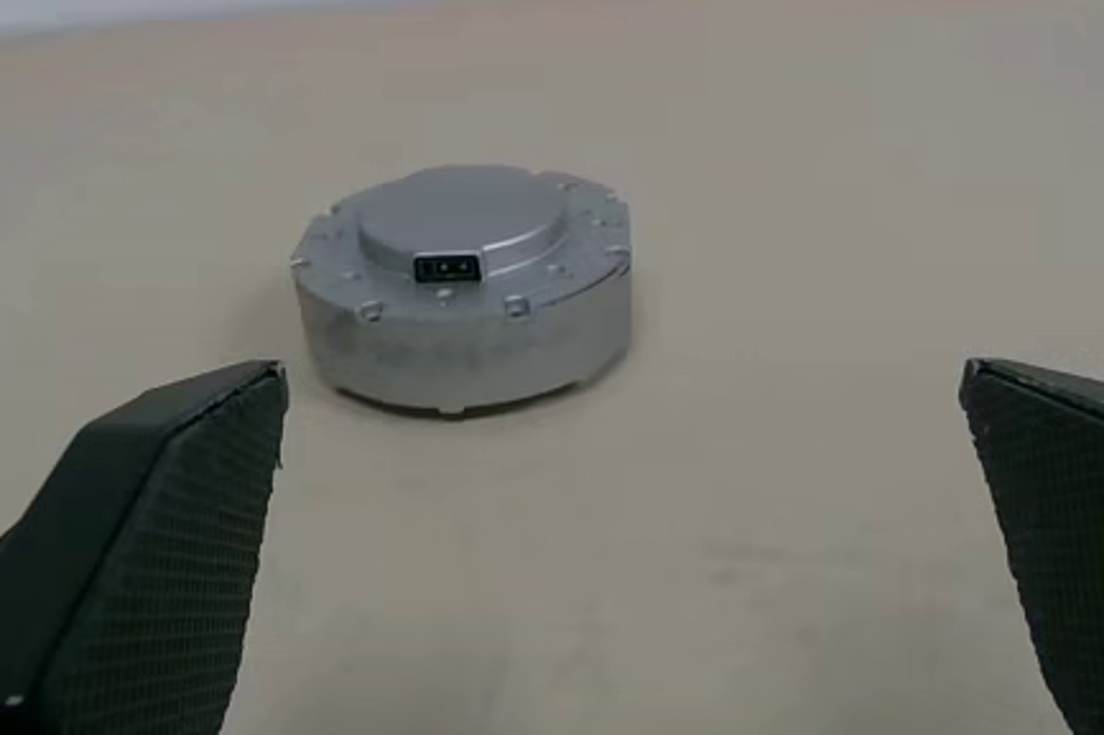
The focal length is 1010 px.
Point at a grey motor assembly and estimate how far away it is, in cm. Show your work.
Position in the image: (457, 287)
Edges: (305, 319), (630, 254)
Apparent span = sqrt((630 - 305)**2 + (319 - 254)**2) = 331 px
Real span ~ 8.0 cm
Depth = focal length * real span / apparent span = 1010 * 8.0 / 331 = 24.4 cm
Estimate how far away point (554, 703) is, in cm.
16.1
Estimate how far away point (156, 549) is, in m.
0.069
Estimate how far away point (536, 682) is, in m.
0.165
